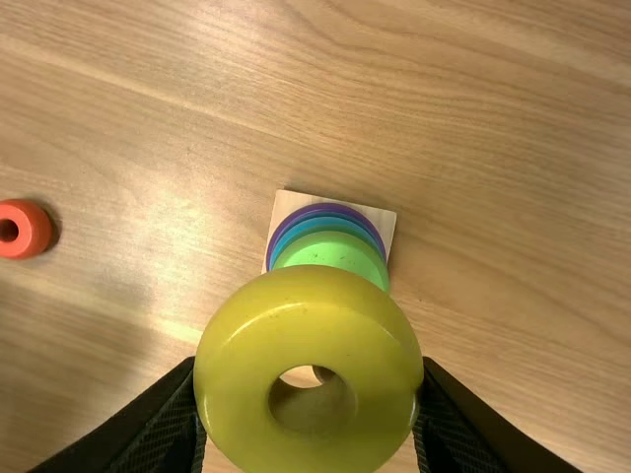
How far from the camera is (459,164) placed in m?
0.272

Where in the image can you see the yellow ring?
(308, 297)

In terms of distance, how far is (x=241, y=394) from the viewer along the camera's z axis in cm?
7.6

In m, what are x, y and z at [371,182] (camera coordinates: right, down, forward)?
(0.044, -0.040, 0.275)

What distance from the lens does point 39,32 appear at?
10.50 inches

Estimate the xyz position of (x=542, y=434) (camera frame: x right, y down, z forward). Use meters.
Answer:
(0.182, 0.153, 0.296)

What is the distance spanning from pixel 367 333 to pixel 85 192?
0.277 m

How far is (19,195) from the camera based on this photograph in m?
0.281

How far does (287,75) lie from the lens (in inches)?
10.50

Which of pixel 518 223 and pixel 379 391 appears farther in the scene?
pixel 518 223

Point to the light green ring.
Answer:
[334, 253]

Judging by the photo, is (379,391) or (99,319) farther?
(99,319)

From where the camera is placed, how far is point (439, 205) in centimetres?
27.6

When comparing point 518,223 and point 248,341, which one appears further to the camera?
point 518,223

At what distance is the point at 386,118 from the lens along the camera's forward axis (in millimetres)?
269

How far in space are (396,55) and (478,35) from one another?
0.188 ft

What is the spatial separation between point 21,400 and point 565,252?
0.434m

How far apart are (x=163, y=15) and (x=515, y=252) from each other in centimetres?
30.3

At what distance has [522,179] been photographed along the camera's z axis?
0.892 feet
